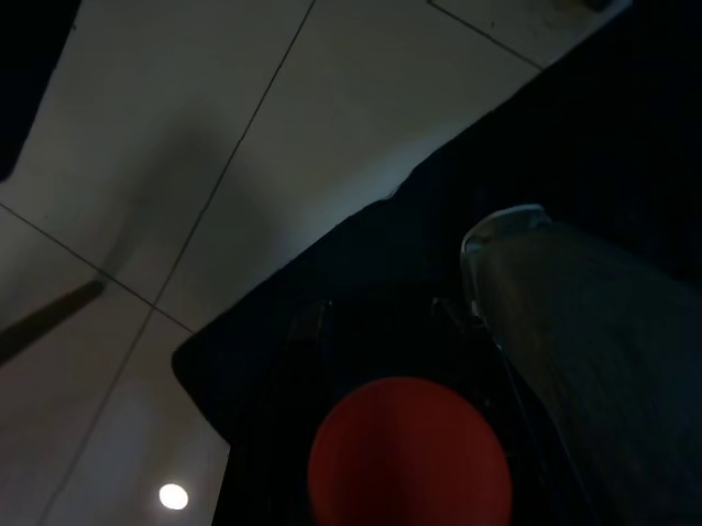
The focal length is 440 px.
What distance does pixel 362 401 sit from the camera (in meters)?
0.068

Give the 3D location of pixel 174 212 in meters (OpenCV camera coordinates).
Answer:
(-0.239, -0.068, 0.598)

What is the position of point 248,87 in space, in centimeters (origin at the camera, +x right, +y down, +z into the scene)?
(-12.9, -22.1, 55.3)

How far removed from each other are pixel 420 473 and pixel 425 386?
0.042 ft

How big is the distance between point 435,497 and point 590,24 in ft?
1.883

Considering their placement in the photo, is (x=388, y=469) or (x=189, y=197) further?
(x=189, y=197)

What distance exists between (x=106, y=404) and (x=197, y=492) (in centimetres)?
19.3

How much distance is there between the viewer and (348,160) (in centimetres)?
54.7

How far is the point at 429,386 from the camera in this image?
6.9cm

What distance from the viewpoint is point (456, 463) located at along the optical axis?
6.2 cm

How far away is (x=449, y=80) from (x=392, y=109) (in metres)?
0.073

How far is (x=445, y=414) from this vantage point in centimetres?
6.6

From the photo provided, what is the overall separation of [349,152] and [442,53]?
0.516 feet

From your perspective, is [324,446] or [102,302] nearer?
[324,446]

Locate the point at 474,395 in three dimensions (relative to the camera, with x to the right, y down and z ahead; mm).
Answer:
(23, 24, 80)

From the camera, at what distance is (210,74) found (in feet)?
1.825

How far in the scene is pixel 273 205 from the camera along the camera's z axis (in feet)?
1.876

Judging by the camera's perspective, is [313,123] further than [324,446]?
Yes

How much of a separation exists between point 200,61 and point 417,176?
31.0cm

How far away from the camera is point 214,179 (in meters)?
0.580

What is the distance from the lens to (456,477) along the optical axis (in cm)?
6.1
